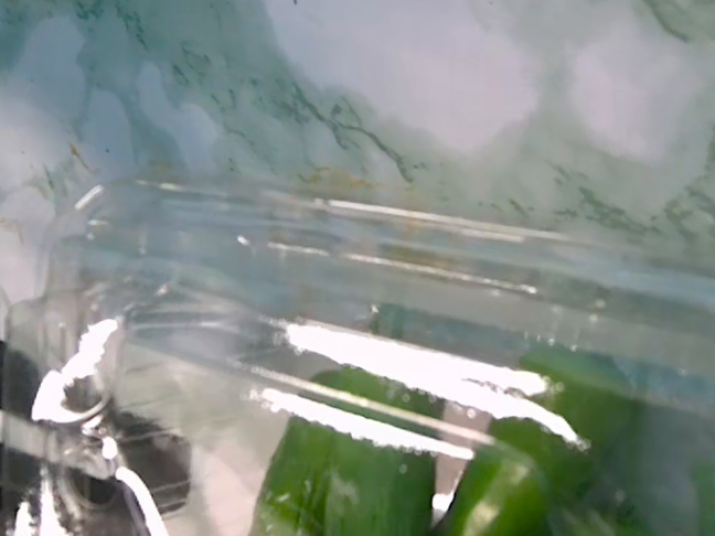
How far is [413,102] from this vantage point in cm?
16.4

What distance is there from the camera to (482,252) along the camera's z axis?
0.154 meters

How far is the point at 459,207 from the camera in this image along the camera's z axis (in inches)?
6.20

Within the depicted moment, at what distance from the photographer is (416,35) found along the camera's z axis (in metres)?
0.164

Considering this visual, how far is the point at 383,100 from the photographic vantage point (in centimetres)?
16.8

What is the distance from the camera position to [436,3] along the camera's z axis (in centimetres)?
16.1

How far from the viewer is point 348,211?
174 mm

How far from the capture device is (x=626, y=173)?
0.449ft

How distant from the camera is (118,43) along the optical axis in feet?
0.730
